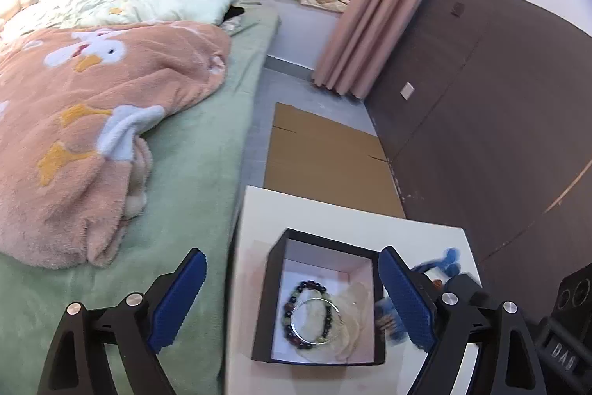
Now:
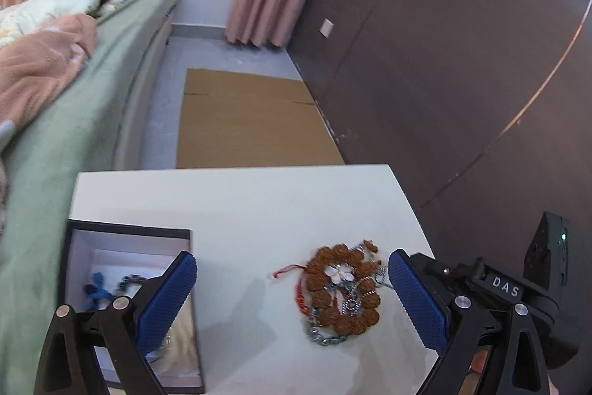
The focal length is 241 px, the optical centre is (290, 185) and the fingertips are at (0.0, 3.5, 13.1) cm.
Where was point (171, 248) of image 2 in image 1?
[348, 264]
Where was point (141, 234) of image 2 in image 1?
[336, 249]
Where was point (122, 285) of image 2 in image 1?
[299, 288]
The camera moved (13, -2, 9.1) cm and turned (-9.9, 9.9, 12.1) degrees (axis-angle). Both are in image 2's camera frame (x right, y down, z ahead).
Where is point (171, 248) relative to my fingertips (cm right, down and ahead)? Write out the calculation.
Same point in image 1: (348, 264)
Lens distortion: too large to triangulate
Estimated depth ≈ 17.2 cm
Right of the camera ≈ -9.7 cm
Down from the camera ≈ 5.0 cm
Offset = (right, down, depth) − fingertips = (-9.7, 5.0, 17.2) − (0.0, 3.5, 13.1) = (-9.7, 1.5, 4.1) cm
Between the fingers? no
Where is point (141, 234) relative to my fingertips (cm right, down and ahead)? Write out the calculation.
Same point in image 1: (336, 249)
Lens distortion: too large to triangulate
Estimated depth ≈ 14.9 cm
Right of the camera ≈ -11.0 cm
Down from the camera ≈ 3.6 cm
Offset = (right, down, depth) − fingertips = (-11.0, 3.6, 14.9) − (0.0, 3.5, 13.1) = (-11.0, 0.1, 1.8) cm
Between the fingers? no
